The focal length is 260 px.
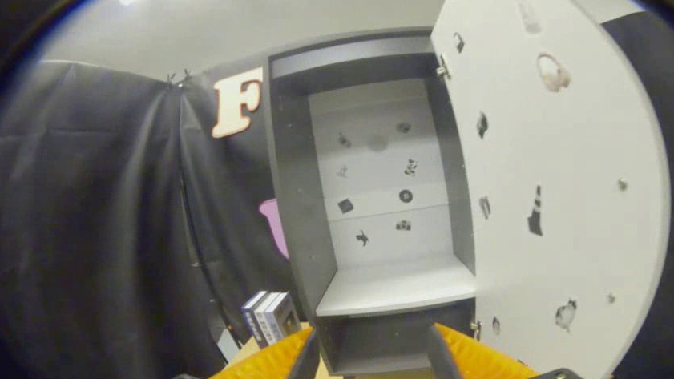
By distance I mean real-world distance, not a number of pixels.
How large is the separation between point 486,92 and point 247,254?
975mm

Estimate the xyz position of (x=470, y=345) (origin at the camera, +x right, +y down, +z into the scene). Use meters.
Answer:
(0.060, 0.082, 0.089)

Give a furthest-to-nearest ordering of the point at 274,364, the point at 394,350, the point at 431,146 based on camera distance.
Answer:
the point at 431,146 → the point at 394,350 → the point at 274,364

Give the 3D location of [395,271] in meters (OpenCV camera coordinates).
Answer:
(0.150, 0.242, 0.638)

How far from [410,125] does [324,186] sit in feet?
1.048

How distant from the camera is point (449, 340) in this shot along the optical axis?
9.8 centimetres

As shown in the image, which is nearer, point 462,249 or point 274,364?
point 274,364

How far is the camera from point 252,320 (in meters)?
0.652

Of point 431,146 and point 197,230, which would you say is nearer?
point 431,146

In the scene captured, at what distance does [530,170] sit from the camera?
0.758ft

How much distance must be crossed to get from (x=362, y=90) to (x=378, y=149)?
0.733 ft

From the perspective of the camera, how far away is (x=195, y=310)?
86.7 centimetres

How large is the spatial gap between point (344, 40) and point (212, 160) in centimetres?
74.2

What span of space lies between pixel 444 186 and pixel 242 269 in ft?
2.722

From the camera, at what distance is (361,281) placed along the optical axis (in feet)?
1.984

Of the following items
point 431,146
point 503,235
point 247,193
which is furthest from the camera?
point 247,193

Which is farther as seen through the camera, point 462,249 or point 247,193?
point 247,193

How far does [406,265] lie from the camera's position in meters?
0.667

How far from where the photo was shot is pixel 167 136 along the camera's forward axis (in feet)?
3.122

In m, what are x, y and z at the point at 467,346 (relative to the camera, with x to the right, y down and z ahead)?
(0.059, 0.082, 0.089)

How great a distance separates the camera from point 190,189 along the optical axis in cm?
97.2

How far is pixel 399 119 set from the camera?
73.0cm

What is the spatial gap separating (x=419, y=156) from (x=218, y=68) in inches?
38.60
